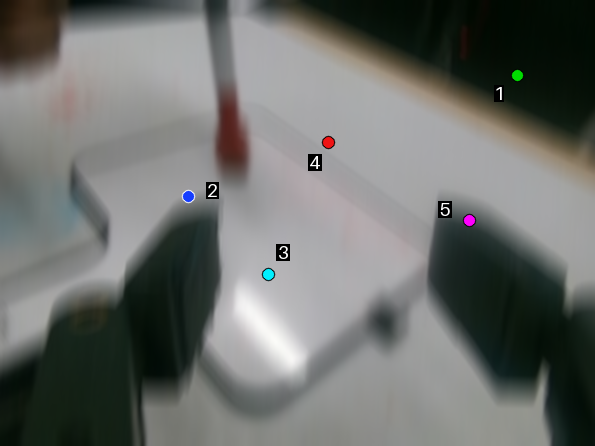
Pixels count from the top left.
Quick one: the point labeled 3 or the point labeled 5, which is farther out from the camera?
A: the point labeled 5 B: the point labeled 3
B
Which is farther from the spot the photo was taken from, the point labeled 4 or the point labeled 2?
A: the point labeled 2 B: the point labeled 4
B
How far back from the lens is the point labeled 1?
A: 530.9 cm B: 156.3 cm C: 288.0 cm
B
